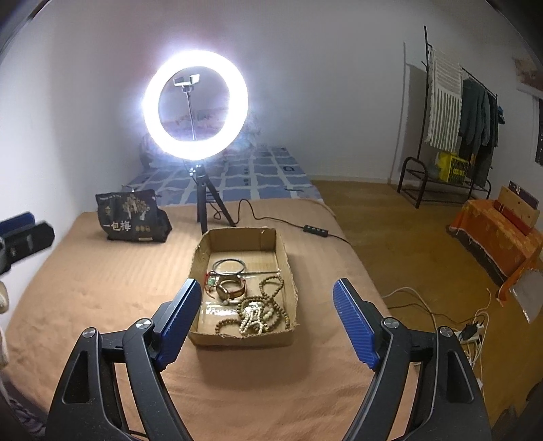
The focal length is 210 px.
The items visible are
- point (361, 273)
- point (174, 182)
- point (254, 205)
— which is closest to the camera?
point (361, 273)

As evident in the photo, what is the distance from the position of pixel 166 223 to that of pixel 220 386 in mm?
451

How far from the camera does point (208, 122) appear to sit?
414mm

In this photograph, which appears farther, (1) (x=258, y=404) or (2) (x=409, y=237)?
(2) (x=409, y=237)

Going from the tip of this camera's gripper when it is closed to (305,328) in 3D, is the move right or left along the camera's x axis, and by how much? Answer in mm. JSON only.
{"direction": "right", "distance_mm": 65}

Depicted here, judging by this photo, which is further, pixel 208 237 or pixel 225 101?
pixel 208 237

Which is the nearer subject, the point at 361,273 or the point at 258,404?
the point at 258,404

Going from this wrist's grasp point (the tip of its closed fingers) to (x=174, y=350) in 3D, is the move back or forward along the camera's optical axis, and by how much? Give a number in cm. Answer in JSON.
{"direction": "back", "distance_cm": 5.8}

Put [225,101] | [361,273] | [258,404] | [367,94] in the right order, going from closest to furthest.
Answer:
[258,404] → [225,101] → [361,273] → [367,94]

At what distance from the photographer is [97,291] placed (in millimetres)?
353

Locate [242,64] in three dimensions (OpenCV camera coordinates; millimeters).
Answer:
(-197, -1253, 1267)

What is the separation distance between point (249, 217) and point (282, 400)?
50.8 cm

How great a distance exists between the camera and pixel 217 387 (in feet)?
0.762

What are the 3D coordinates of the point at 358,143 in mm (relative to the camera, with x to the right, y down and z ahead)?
(846, -764, 1702)

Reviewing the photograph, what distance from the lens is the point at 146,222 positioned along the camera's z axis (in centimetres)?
49.7

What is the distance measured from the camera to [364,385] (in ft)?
0.730

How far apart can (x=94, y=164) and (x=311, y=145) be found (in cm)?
160.9

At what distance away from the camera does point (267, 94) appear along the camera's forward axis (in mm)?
1427

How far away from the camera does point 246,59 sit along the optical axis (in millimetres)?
1244

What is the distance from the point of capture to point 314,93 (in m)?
1.440

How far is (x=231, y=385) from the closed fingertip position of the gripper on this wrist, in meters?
0.232

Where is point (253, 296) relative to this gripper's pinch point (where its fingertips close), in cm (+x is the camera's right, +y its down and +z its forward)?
(-2.7, 9.3, 23.7)

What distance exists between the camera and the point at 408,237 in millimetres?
1117

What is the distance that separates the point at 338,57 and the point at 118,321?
2055 millimetres

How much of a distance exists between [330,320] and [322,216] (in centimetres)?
38.0

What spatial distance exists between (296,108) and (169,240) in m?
1.487

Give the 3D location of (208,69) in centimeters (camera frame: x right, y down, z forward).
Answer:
(-12.6, -33.8, 34.5)
